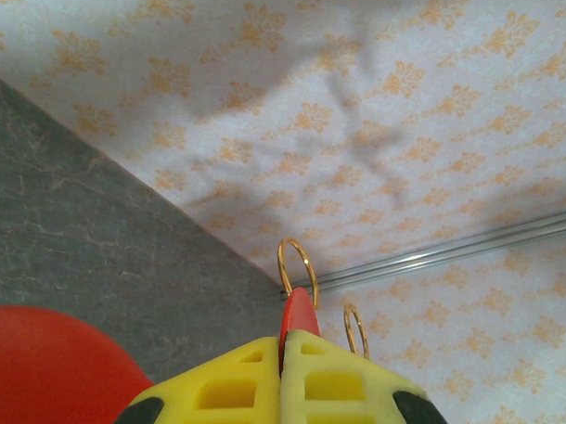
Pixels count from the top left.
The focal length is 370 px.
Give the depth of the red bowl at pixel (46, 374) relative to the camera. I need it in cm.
approx. 11.9 centimeters

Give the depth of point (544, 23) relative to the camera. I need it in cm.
approx. 40.6 centimeters

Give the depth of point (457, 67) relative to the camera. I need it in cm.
approx. 44.5 centimeters

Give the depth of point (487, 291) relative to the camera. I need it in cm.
approx. 75.8 centimeters

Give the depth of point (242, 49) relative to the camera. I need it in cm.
approx. 40.9 centimeters

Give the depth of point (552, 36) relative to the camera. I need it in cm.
approx. 41.9 centimeters

